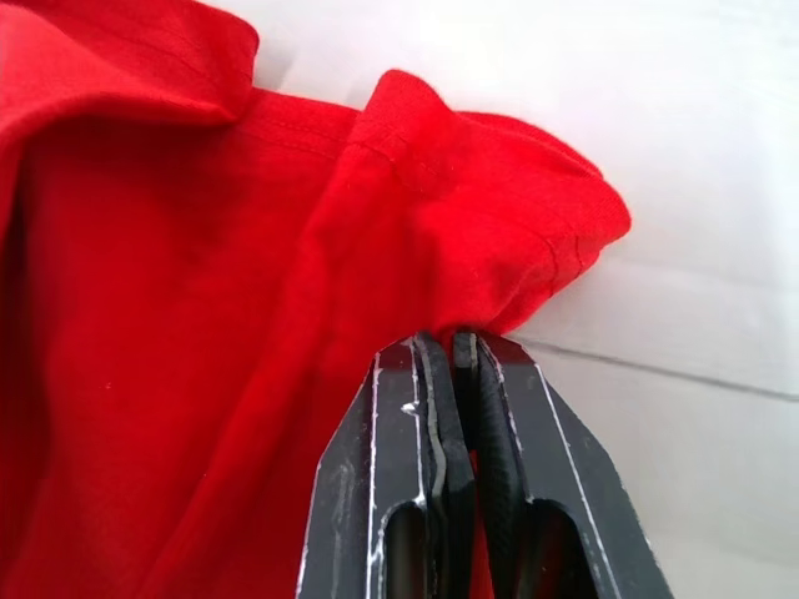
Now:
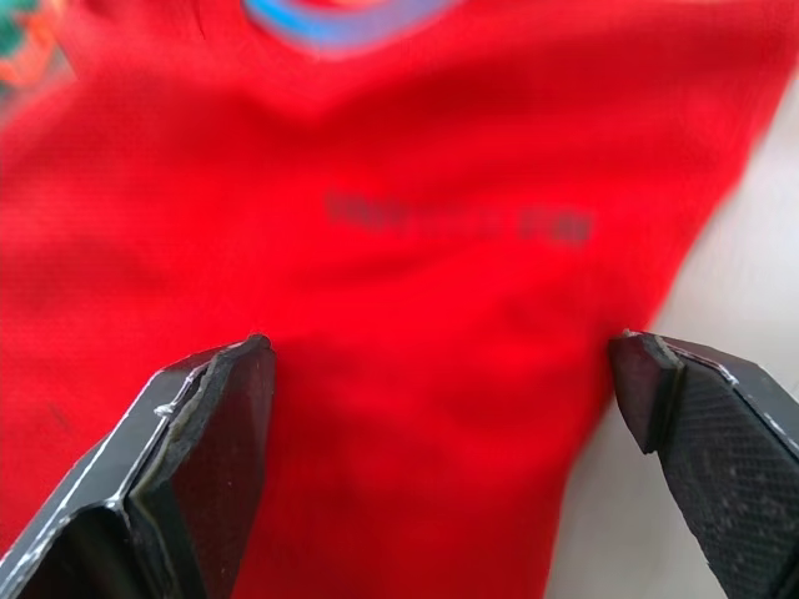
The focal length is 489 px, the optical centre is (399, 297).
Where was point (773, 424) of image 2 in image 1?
on the gripper
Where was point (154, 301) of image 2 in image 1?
out of view
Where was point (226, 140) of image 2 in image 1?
out of view
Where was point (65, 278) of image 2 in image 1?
out of view
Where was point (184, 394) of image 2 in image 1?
on the gripper
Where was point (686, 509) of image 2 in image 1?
on the gripper
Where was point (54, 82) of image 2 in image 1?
out of view
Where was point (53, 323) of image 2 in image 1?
out of view
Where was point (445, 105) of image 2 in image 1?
out of view
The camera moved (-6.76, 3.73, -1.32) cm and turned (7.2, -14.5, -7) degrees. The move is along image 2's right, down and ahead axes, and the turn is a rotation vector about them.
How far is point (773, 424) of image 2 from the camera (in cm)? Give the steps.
Same point in image 1: it moves with the camera, so can't triangulate
Depth by eye ≈ 6.2 cm
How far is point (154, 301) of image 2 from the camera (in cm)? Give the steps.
Same point in image 1: out of view, so can't triangulate
Depth by eye ≈ 10.9 cm
